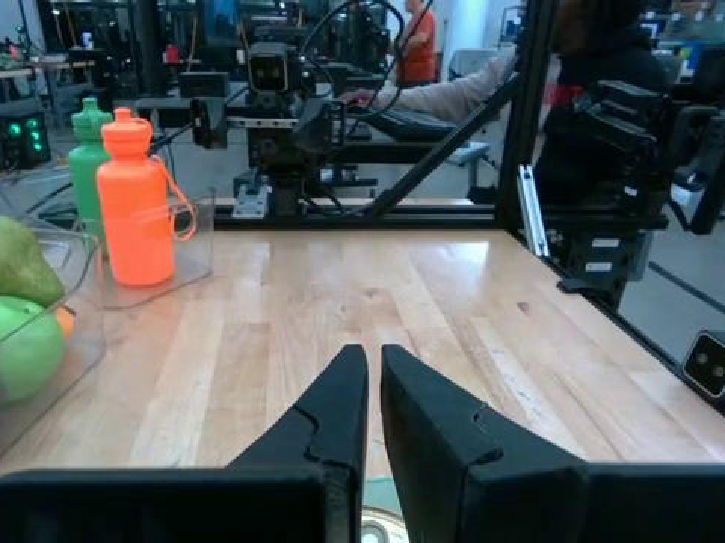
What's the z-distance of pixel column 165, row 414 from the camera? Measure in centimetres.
37.4 centimetres.
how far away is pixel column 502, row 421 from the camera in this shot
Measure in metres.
0.071 metres.
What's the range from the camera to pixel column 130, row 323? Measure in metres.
0.490 metres.
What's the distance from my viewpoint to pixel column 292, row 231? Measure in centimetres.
76.5 centimetres.
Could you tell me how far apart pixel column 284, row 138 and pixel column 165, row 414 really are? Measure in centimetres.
34.9 centimetres.
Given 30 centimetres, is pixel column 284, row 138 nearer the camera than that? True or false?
False.
